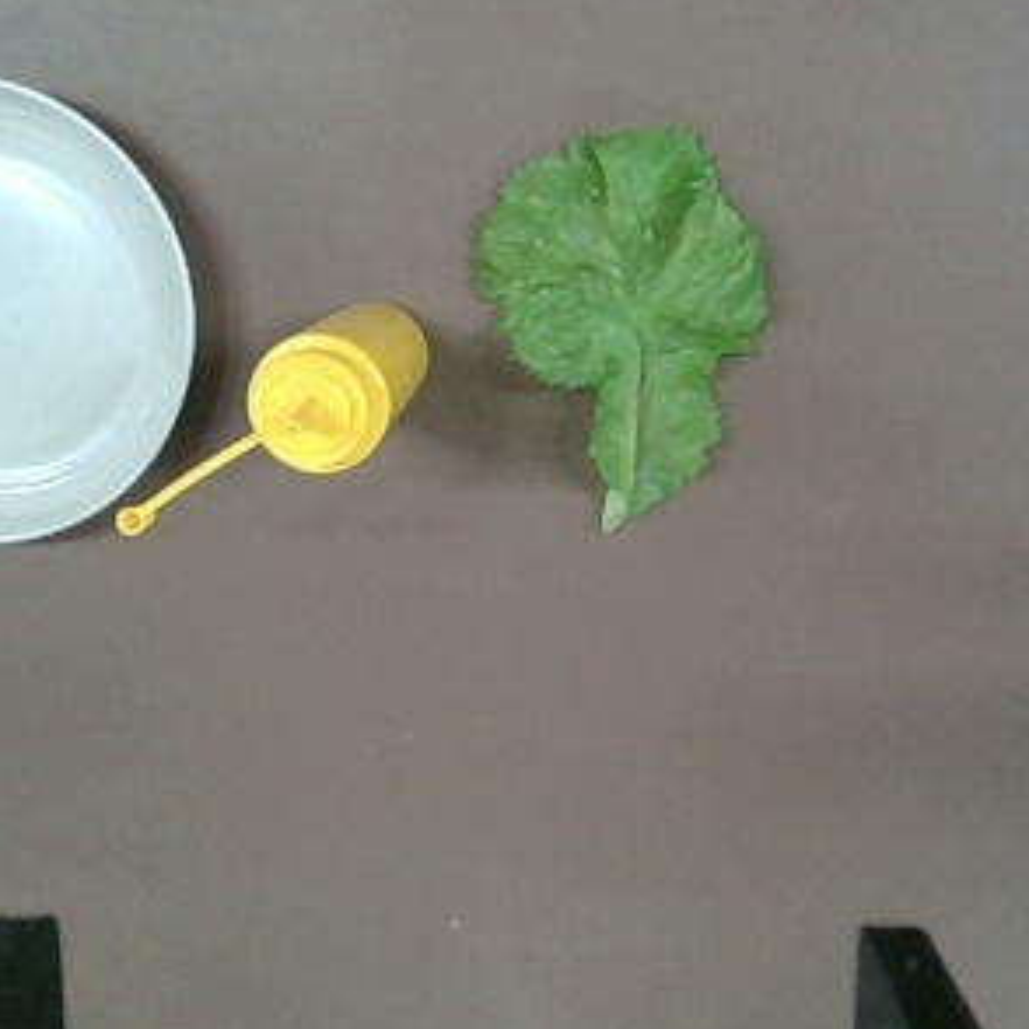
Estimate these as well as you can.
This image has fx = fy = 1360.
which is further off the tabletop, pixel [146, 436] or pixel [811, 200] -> Pixel [146, 436]
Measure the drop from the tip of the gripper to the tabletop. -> ~435 mm
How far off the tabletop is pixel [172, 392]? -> ~23 mm
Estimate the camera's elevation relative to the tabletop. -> ~583 mm
